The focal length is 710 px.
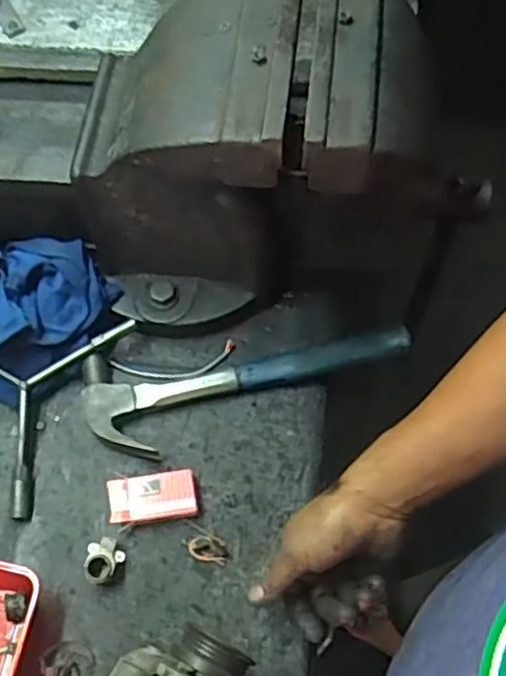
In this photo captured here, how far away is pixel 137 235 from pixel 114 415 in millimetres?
180

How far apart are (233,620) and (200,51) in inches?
19.20

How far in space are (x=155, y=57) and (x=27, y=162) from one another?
15.8 cm

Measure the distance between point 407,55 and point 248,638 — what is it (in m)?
0.520

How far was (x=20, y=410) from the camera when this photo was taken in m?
0.701

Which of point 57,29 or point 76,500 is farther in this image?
point 57,29

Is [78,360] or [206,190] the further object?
[78,360]

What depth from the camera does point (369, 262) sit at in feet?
2.332

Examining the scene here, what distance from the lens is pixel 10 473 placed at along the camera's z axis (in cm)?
68.8

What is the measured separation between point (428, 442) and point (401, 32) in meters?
0.338

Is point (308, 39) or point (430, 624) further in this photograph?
point (308, 39)

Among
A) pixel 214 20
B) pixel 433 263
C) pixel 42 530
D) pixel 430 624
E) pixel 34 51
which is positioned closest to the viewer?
pixel 430 624

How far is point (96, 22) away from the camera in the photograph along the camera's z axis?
3.149 feet

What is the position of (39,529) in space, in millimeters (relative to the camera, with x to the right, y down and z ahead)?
(-208, 187, 667)

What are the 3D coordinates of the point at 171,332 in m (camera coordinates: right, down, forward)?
(-0.087, -0.004, 0.752)

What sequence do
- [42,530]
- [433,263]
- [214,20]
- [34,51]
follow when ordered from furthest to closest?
[34,51], [433,263], [42,530], [214,20]

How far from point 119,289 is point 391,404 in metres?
0.936

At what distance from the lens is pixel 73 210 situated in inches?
27.41

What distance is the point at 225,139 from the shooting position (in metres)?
0.535

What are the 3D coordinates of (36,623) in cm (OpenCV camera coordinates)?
(-19.8, 26.1, 62.2)

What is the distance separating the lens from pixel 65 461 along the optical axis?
69.8cm

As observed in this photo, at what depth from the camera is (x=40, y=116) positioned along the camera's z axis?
705 mm

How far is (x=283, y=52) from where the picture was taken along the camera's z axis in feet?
1.852
